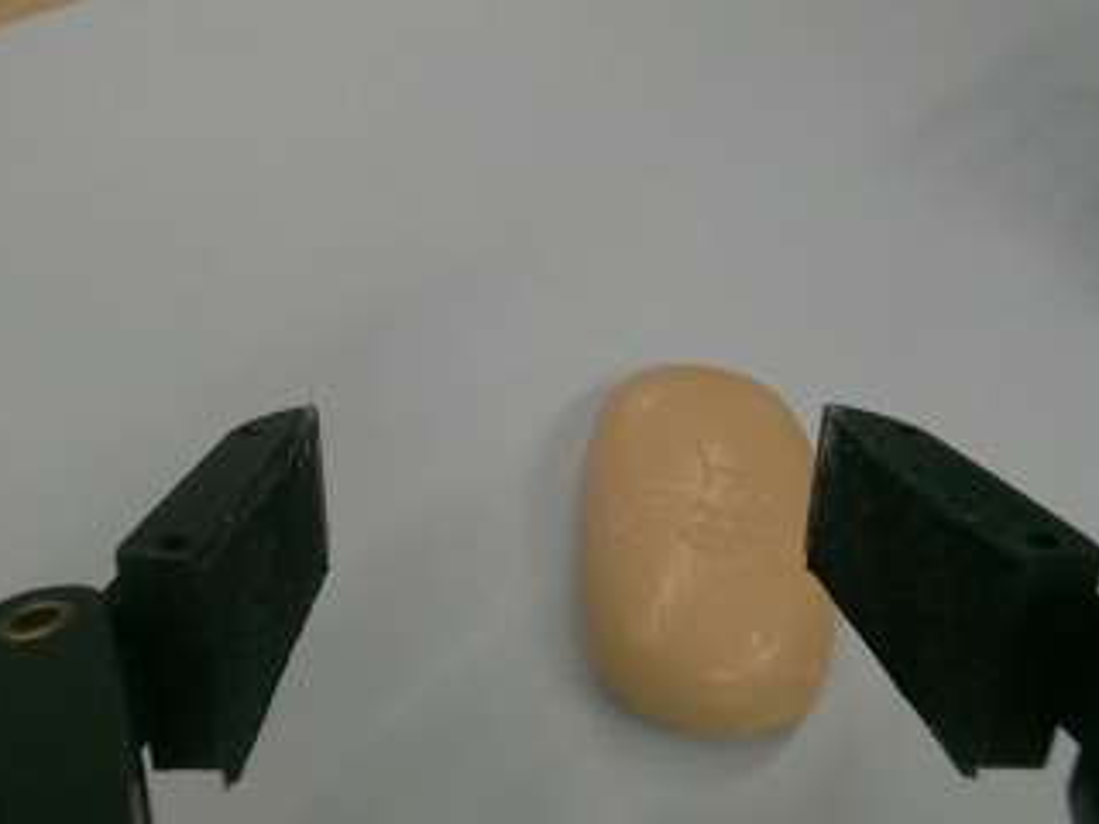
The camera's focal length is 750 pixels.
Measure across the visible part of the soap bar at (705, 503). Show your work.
True size ≈ 8.9 cm
Edges: (705, 365), (705, 733)
Size in pixels = 733 - 365 = 368 px
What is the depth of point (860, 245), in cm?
25.4
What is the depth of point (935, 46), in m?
0.327
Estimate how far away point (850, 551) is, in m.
0.092
